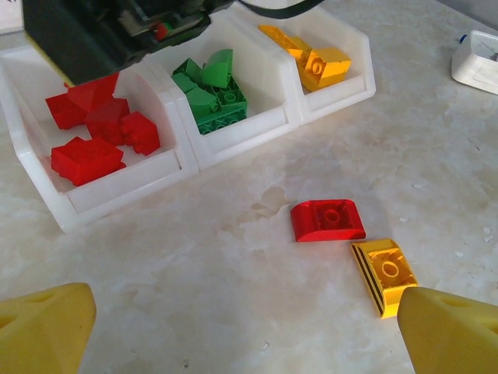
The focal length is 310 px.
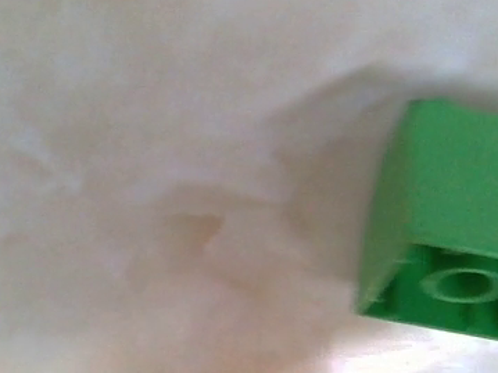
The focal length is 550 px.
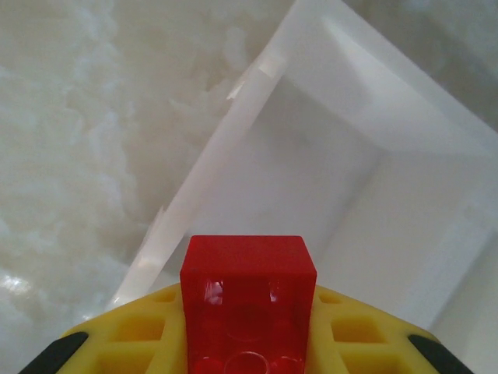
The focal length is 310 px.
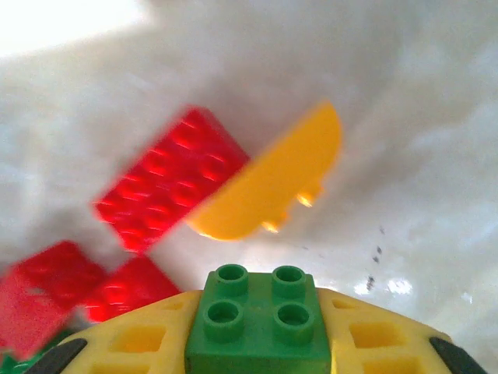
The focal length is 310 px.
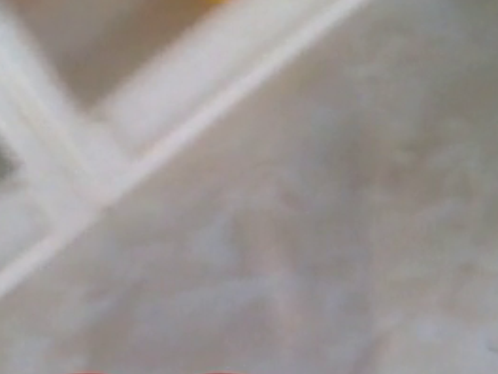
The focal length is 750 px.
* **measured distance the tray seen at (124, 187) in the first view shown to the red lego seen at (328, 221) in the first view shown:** 174mm
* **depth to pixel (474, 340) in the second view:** 115mm
